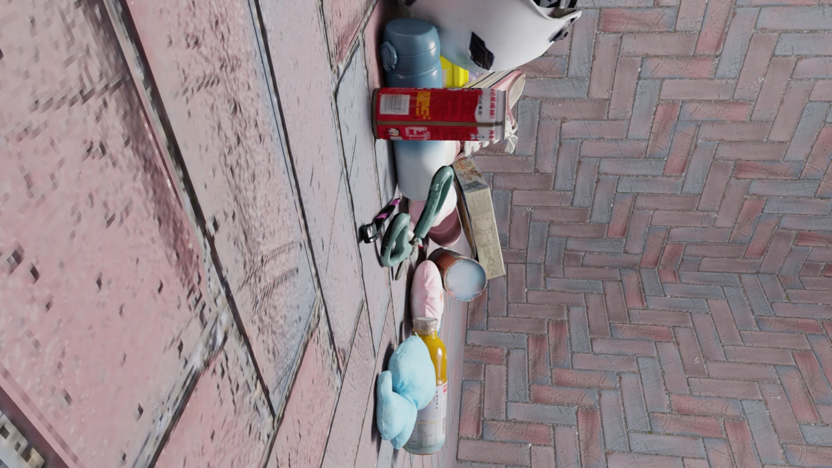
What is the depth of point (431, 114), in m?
0.582
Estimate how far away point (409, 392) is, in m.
0.716
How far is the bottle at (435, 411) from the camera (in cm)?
85.5
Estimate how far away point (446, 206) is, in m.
0.846
